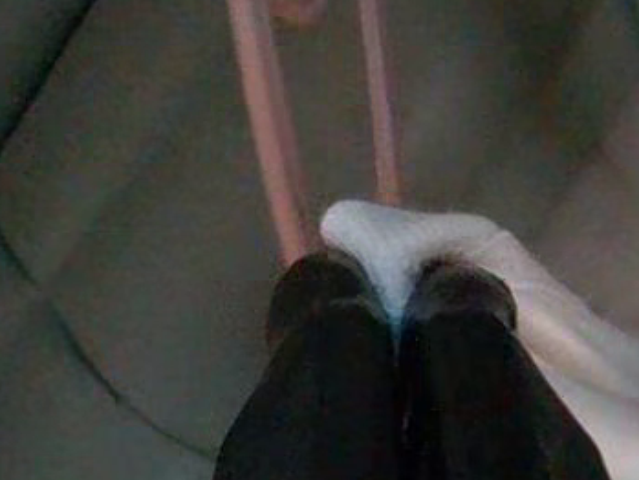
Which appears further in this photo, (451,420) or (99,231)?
(99,231)

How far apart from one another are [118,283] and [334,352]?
1.637 ft

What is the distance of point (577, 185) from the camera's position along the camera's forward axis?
32.63 inches

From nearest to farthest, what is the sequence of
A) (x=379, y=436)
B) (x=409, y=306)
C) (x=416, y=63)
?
(x=379, y=436) < (x=409, y=306) < (x=416, y=63)

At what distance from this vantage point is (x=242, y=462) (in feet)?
0.21

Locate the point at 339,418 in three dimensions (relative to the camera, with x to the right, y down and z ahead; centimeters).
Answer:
(0.2, 1.6, 6.4)

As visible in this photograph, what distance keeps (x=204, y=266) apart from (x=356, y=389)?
459mm

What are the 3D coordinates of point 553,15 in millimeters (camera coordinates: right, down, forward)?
(171, -164, 539)

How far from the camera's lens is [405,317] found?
8.6 cm

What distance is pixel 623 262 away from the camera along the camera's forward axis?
767 mm

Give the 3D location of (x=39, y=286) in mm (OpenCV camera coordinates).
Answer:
(-234, 39, 619)

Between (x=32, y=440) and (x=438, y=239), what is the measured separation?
0.50 metres

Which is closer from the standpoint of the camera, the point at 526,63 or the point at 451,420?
the point at 451,420

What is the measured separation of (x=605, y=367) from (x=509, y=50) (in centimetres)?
45.8

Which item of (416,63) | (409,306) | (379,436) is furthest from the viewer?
(416,63)

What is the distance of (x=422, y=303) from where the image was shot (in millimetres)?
84

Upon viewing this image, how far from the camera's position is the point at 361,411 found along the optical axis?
65 millimetres

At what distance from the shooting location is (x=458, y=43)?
50.7 cm

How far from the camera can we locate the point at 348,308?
80mm

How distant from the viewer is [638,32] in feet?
2.30

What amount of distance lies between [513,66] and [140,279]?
0.31m

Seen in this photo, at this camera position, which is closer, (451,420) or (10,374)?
(451,420)
